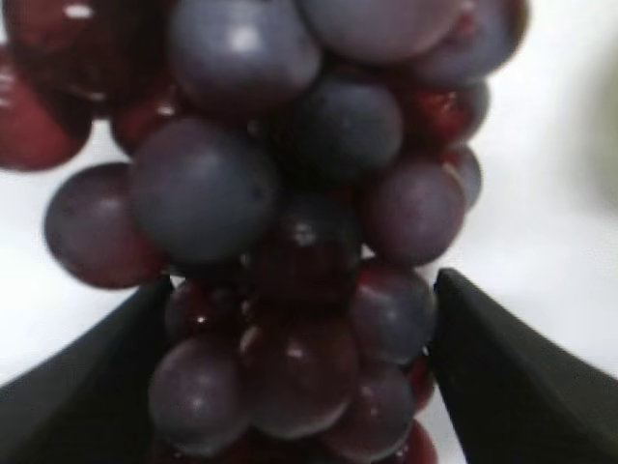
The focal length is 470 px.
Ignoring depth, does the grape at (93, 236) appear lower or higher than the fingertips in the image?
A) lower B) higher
B
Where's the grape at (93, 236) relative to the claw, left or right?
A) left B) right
A
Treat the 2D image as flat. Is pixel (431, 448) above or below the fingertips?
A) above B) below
B
